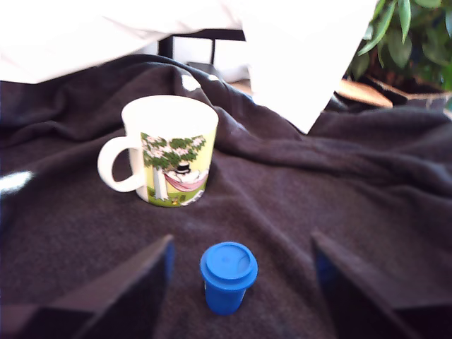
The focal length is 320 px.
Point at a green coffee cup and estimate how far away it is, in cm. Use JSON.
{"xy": [171, 149], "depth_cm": 25.6}
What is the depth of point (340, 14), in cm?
40.7
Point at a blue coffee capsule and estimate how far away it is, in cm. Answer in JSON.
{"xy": [229, 276], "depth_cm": 18.9}
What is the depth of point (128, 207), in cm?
29.1
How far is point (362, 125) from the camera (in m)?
0.435
